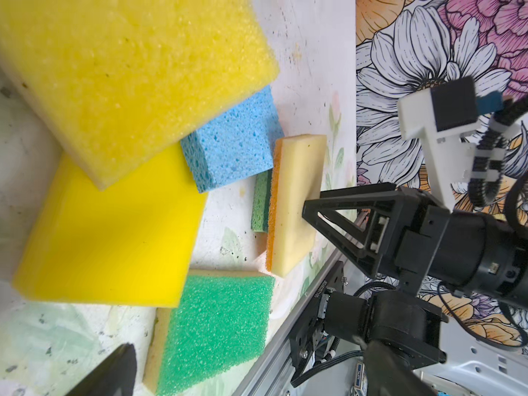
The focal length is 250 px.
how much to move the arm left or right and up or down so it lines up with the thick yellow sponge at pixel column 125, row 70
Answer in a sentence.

Adjust 4.8 centimeters to the left and 9.1 centimeters up.

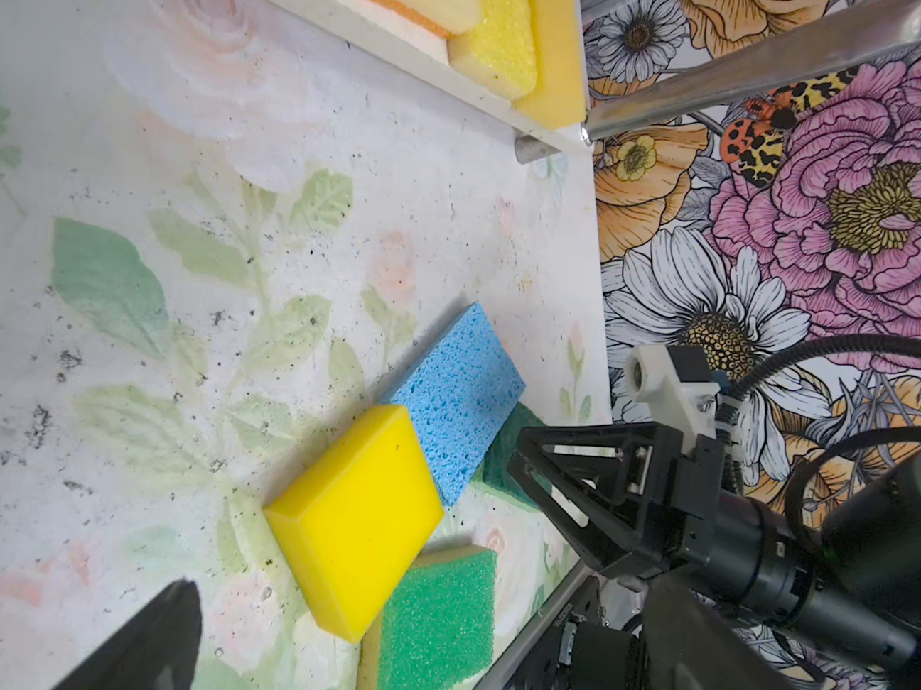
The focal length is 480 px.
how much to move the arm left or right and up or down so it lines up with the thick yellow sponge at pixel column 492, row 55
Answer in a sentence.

Adjust 3.4 centimeters to the right and 9.9 centimeters up.

